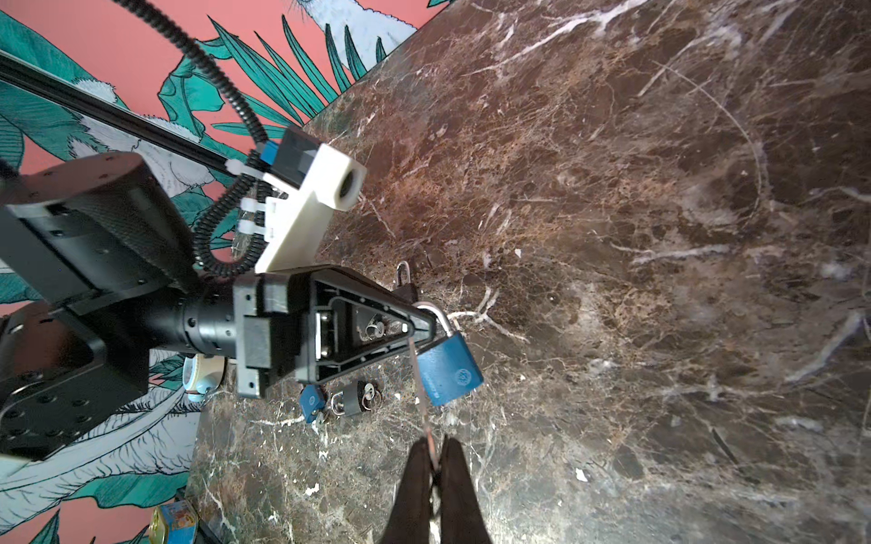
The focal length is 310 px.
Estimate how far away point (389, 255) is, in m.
0.370
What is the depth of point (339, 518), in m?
0.337
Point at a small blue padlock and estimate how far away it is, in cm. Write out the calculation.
Pixel: (452, 376)
Endpoints: (417, 360), (462, 337)
Apparent size = √((462 - 417)² + (360 - 337)²) = 51 px
Real size ≈ 3.2 cm
Distance = focal length · real size / apparent size = 310 · 3.2 / 51 = 19.5 cm
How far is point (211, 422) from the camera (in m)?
0.624
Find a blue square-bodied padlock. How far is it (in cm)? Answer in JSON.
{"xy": [313, 401], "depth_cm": 38.7}
